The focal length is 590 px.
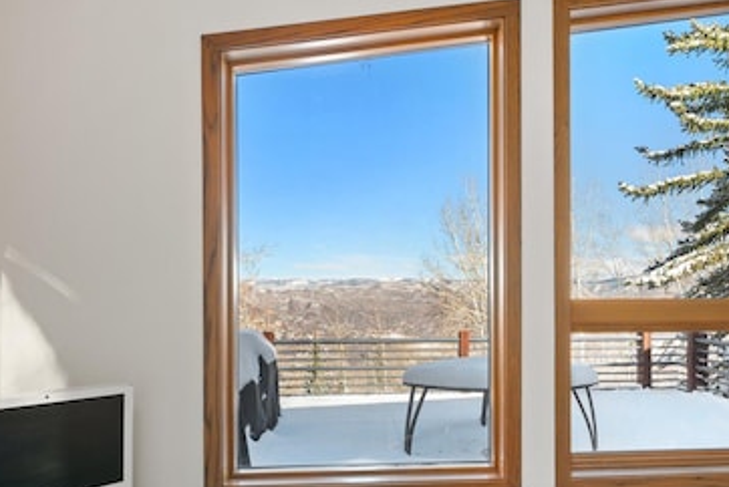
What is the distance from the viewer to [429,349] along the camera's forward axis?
6.62ft

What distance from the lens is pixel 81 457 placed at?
1640mm

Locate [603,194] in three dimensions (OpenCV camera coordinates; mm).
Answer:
(835, -168, 2012)

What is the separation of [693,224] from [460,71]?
0.98 m

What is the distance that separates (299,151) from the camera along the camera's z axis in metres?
2.12

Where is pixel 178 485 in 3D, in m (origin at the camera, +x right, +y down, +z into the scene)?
(-0.59, 0.78, 1.88)

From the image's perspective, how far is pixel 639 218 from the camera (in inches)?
78.9

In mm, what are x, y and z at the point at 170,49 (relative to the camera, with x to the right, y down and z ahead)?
(-603, -603, 2042)

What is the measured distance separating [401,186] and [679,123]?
39.6 inches

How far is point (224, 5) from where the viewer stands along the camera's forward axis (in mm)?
2054

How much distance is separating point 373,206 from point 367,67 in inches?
18.8

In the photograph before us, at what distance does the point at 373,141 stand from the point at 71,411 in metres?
1.24

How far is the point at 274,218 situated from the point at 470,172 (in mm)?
689

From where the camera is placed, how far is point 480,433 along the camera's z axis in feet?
6.42

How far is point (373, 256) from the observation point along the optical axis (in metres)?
2.05

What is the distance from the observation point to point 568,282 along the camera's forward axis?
6.18 ft

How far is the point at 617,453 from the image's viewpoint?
192 cm

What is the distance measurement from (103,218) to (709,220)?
205 centimetres
